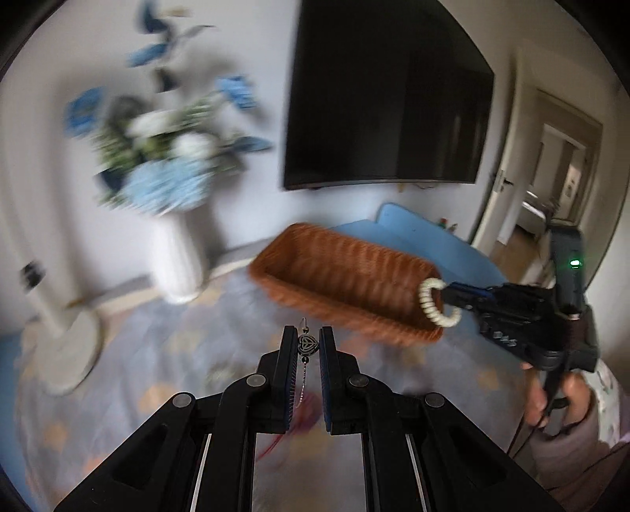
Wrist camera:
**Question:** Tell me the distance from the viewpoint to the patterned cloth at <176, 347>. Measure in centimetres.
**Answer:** Roughly 28.9 centimetres

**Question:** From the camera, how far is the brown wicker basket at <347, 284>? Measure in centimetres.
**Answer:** Roughly 41.8 centimetres

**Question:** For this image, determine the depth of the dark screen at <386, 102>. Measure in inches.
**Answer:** Roughly 14.2 inches

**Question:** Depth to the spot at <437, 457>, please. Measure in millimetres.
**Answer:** Roughly 40 millimetres

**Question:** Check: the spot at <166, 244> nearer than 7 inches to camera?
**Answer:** No

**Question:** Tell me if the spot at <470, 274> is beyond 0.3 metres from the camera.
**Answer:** Yes

